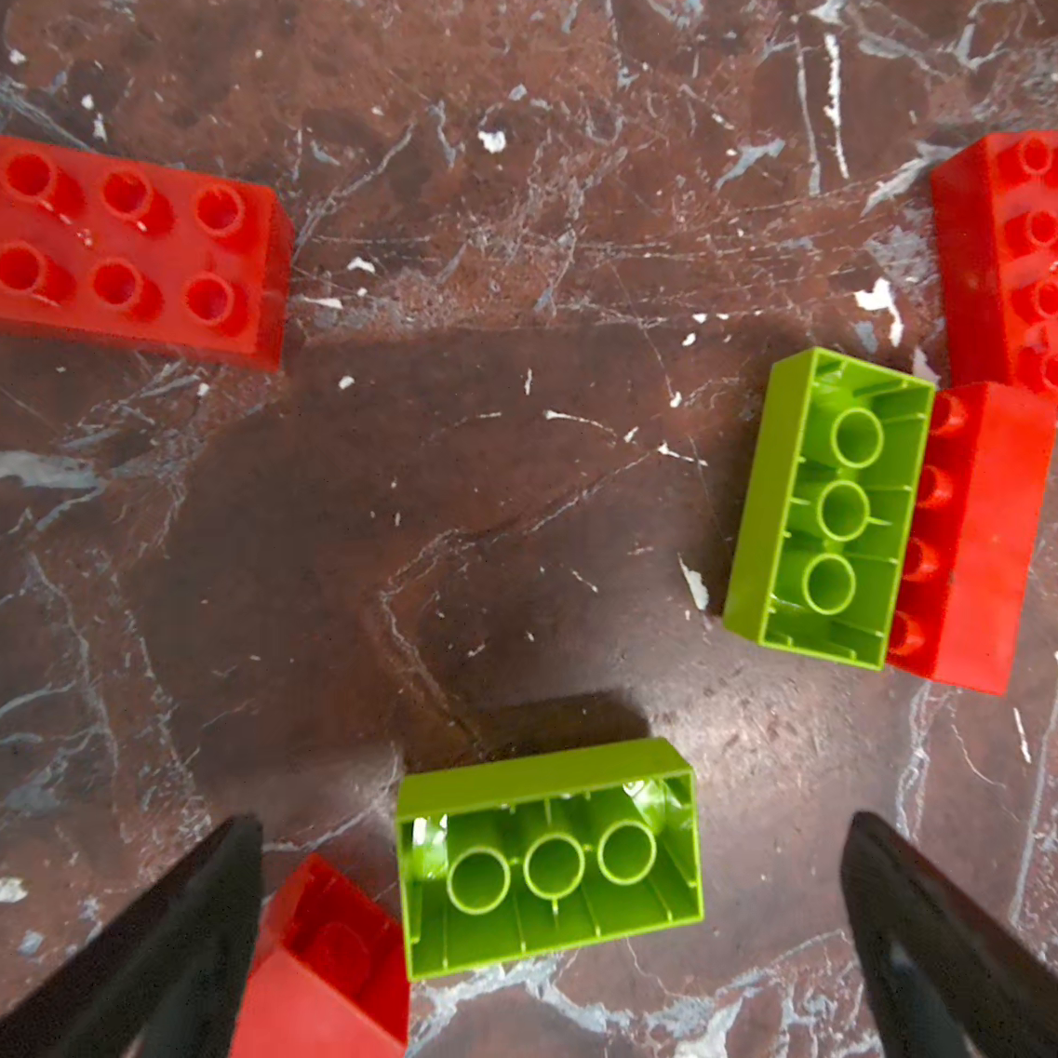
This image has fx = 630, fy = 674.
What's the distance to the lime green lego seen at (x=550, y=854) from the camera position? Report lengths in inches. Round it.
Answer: 5 in
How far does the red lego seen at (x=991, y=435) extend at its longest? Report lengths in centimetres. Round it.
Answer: 6 cm
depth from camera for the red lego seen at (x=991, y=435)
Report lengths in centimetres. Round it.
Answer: 14 cm
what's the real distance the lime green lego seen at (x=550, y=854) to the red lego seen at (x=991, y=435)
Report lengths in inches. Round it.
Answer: 5 in
